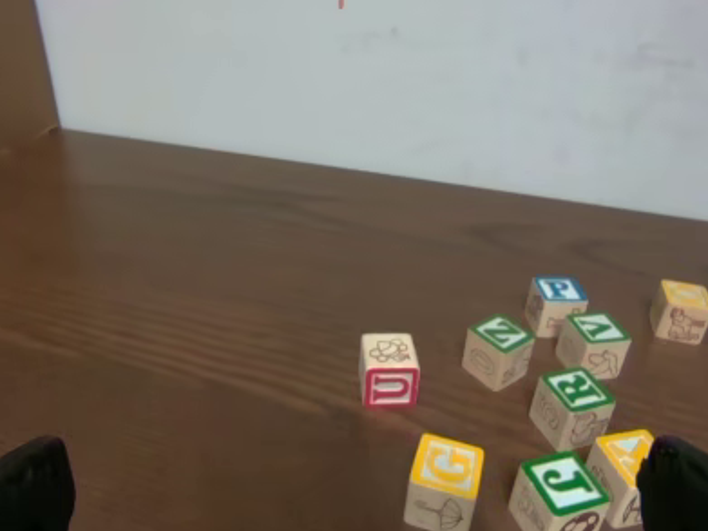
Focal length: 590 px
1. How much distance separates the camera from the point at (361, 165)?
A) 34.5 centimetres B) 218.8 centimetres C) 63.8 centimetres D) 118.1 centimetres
C)
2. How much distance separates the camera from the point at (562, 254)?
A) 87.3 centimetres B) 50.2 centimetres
B)
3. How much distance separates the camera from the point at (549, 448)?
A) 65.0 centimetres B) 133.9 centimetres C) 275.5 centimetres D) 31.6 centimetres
D)
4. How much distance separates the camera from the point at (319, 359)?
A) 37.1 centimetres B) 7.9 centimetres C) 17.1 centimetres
A)
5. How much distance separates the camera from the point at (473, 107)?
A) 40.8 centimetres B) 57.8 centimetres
B)
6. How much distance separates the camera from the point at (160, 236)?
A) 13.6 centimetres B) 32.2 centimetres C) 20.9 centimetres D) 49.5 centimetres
D)
